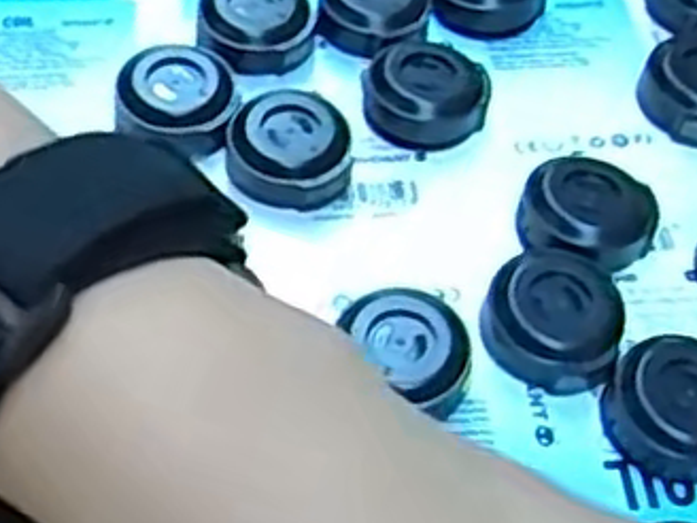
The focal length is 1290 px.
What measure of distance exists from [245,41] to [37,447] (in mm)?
183

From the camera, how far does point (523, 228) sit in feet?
0.968

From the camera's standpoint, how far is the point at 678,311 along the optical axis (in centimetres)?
29.7

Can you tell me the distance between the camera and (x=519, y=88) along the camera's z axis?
341mm

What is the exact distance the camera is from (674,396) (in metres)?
0.276

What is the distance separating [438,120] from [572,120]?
0.127 ft

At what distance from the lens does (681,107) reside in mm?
329

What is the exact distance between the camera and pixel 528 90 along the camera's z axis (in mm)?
340

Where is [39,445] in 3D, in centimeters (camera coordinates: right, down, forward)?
(-3.9, 2.3, 16.5)

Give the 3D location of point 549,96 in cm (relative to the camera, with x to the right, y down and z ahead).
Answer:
(5.3, -4.3, 33.8)

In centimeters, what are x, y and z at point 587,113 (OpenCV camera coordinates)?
(6.2, -3.8, 33.2)

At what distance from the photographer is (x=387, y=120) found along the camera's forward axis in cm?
32.2

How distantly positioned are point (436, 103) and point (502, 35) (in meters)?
0.047

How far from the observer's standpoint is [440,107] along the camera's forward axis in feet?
1.032

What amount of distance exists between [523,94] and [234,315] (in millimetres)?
182

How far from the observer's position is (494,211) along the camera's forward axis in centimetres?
31.2

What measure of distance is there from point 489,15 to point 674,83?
52mm
